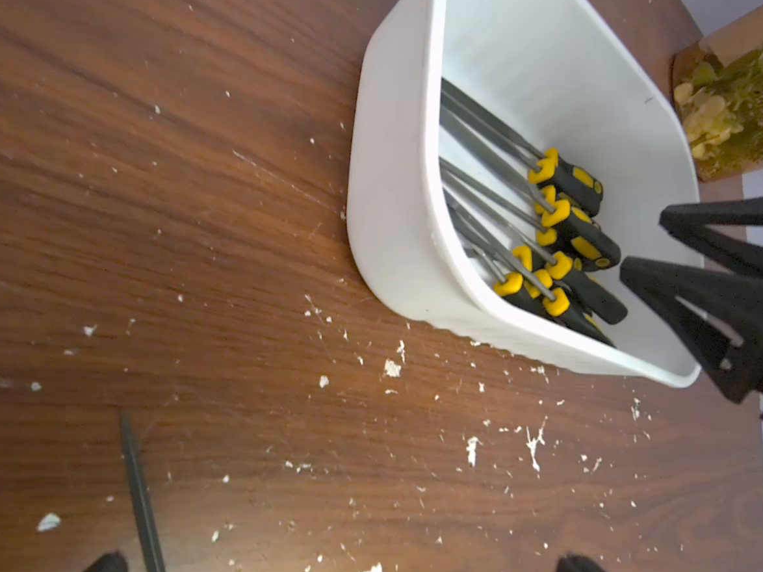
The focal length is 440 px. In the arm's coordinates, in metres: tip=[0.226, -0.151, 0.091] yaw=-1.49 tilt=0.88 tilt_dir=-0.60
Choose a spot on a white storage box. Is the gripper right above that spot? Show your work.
White storage box: pixel (494, 24)
Spot straight below the gripper: (211, 502)
Offset right in the picture ≈ 0.120 m
Offset up in the picture ≈ 0.207 m
Picture right, in the arm's axes = (cos(yaw), sin(yaw)) = (cos(-1.49), sin(-1.49)) = (0.081, -0.997)
Picture up, in the arm's axes = (-sin(yaw), cos(yaw)) = (0.997, 0.081)
Move = offset right × picture right + offset up × picture up = 0.120 × (0.081, -0.997) + 0.207 × (0.997, 0.081) = (0.216, -0.103) m
New position = tip + move = (0.226, -0.151) + (0.216, -0.103) = (0.442, -0.254) m
Distance to move = √(0.216² + (-0.103)²) = 0.239 m
Lined up (within 0.02 m)? 0.239 ≥ 0.02, so no
